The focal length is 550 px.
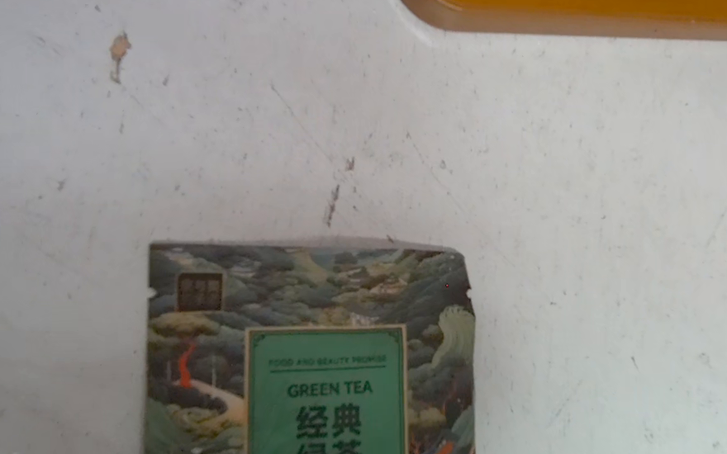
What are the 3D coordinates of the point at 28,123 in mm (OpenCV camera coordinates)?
(-69, -20, 126)

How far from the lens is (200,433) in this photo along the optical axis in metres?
0.12

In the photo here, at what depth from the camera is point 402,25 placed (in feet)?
0.51

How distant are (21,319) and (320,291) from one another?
60 mm

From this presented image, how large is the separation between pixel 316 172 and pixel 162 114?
0.04 m

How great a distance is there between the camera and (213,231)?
0.13 metres

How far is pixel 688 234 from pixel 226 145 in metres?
0.14

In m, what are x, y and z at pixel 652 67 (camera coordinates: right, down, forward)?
(0.096, -0.049, 0.178)

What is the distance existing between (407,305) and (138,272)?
6.2 centimetres

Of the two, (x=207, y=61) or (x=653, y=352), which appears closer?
(x=207, y=61)

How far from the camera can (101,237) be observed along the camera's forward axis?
12.6cm

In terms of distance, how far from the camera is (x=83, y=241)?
0.12 m

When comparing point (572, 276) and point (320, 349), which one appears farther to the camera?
point (572, 276)

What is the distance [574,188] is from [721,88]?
76mm

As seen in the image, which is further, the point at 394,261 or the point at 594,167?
the point at 594,167

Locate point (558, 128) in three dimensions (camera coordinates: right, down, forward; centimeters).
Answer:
(5.9, -2.8, 16.3)

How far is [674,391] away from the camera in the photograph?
0.527ft

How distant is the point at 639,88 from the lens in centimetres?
17.5

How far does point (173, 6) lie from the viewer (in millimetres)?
139

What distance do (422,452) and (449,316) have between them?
3.3 cm

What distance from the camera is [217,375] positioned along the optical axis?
0.13 m
